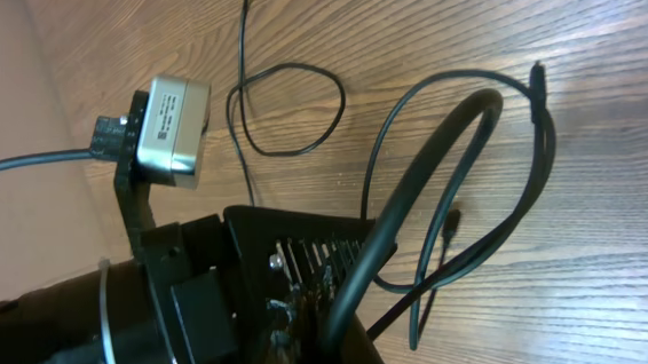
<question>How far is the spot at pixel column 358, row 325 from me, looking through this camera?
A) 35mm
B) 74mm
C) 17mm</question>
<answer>B</answer>
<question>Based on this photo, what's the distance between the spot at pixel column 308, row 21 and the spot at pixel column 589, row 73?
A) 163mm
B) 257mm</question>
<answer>B</answer>
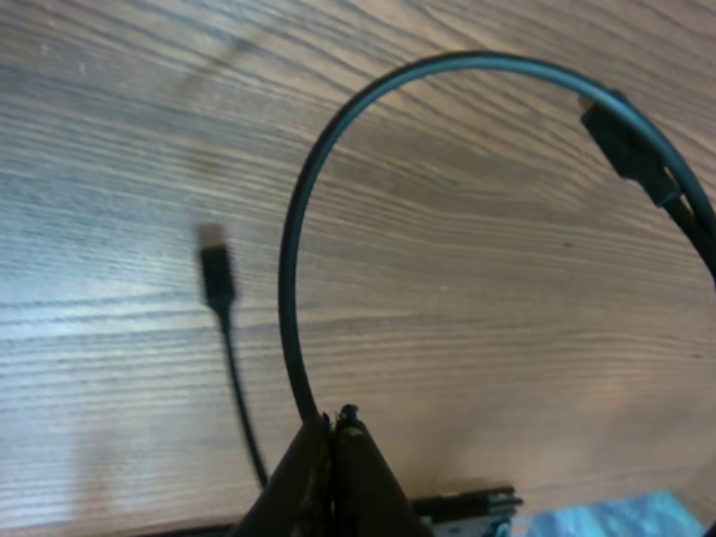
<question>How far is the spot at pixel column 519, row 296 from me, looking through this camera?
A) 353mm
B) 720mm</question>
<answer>A</answer>
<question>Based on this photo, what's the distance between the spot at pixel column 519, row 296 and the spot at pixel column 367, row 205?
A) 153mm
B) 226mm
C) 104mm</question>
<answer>A</answer>
